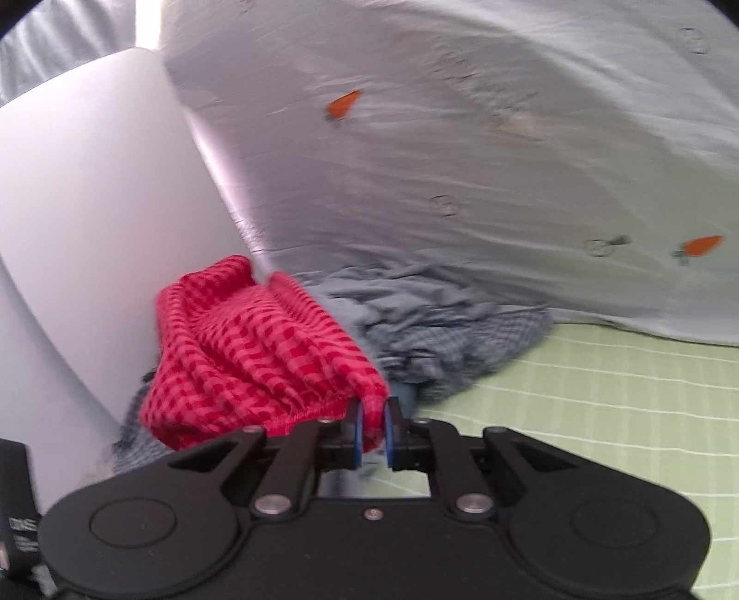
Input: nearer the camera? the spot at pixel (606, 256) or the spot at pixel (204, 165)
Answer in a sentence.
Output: Pretty sure it's the spot at pixel (606, 256).
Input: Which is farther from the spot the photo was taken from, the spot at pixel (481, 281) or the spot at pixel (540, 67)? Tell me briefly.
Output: Probably the spot at pixel (481, 281).
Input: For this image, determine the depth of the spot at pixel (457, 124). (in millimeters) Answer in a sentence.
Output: I'd say 328mm.
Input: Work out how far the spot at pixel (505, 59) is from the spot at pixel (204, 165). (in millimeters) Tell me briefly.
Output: approx 531mm
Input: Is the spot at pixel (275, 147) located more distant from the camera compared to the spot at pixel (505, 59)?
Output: yes
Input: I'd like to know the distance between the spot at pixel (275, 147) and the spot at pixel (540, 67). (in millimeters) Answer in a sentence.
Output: It comes to 427mm.
